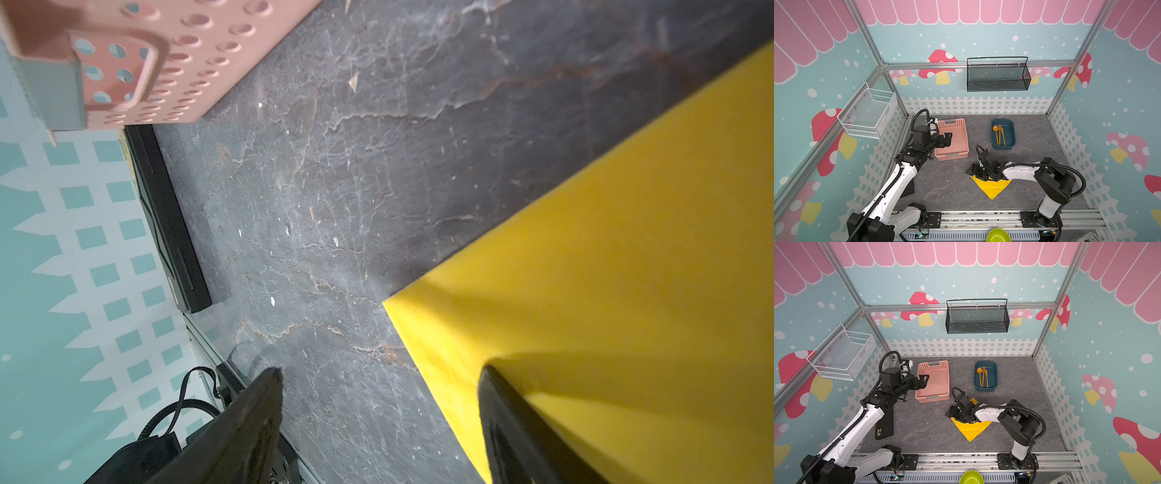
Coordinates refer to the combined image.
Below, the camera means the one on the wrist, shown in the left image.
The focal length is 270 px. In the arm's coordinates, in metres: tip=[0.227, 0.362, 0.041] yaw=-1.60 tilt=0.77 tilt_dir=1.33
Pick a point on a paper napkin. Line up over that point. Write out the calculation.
Paper napkin: pixel (607, 272)
Spot straight below the gripper: (419, 346)
Offset right in the image ≈ 0.052 m
Offset up in the image ≈ 0.050 m
Image right, in the arm's axes = (cos(yaw), sin(yaw)) = (cos(-1.60), sin(-1.60)) = (-0.029, -1.000)
Image up, in the arm's axes = (-sin(yaw), cos(yaw)) = (1.000, -0.029)
Move = offset right · image right + offset up · image up = 0.052 · (-0.029, -1.000) + 0.050 · (1.000, -0.029) = (0.048, -0.053) m
Goal = tip + move = (0.227, 0.362) + (0.048, -0.053) = (0.275, 0.309) m
Length of the move = √(0.048² + (-0.053)²) = 0.072 m
Already lined up (within 0.02 m)? 0.072 ≥ 0.02, so no
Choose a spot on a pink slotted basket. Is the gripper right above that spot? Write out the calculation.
Pink slotted basket: pixel (168, 63)
Spot straight below the gripper: (419, 346)
Offset right in the image ≈ -0.104 m
Offset up in the image ≈ 0.105 m
Image right, in the arm's axes = (cos(yaw), sin(yaw)) = (cos(-1.60), sin(-1.60)) = (-0.029, -1.000)
Image up, in the arm's axes = (-sin(yaw), cos(yaw)) = (1.000, -0.029)
Move = offset right · image right + offset up · image up = -0.104 · (-0.029, -1.000) + 0.105 · (1.000, -0.029) = (0.108, 0.101) m
Goal = tip + move = (0.227, 0.362) + (0.108, 0.101) = (0.335, 0.463) m
Length of the move = √(0.108² + 0.101²) = 0.148 m
Lined up (within 0.02 m)? 0.148 ≥ 0.02, so no
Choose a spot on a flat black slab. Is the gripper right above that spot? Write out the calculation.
Flat black slab: pixel (168, 218)
Spot straight below the gripper: (419, 346)
Offset right in the image ≈ -0.359 m
Offset up in the image ≈ -0.013 m, ignoring height (the point only appears above the landing spot because of the viewpoint)
Image right, in the arm's axes = (cos(yaw), sin(yaw)) = (cos(-1.60), sin(-1.60)) = (-0.029, -1.000)
Image up, in the arm's axes = (-sin(yaw), cos(yaw)) = (1.000, -0.029)
Move = offset right · image right + offset up · image up = -0.359 · (-0.029, -1.000) + (-0.013) · (1.000, -0.029) = (-0.003, 0.359) m
Goal = tip + move = (0.227, 0.362) + (-0.003, 0.359) = (0.224, 0.721) m
Length of the move = √((-0.003)² + 0.359²) = 0.359 m
Lined up (within 0.02 m)? 0.359 ≥ 0.02, so no
